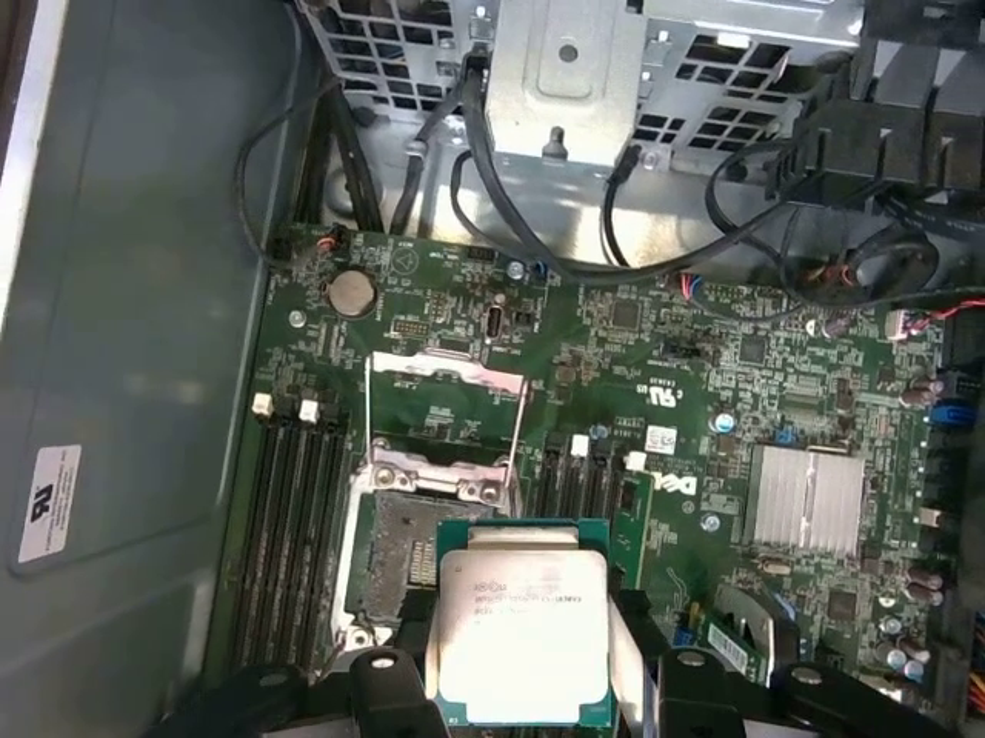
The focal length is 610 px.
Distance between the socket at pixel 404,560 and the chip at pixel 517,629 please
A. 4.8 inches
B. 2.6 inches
A

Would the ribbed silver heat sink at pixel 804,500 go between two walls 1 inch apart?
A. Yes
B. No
B

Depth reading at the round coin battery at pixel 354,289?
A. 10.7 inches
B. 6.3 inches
A

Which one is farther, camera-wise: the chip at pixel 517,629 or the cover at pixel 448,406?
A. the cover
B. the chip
A

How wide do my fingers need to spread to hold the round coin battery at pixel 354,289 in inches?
0.9 inches

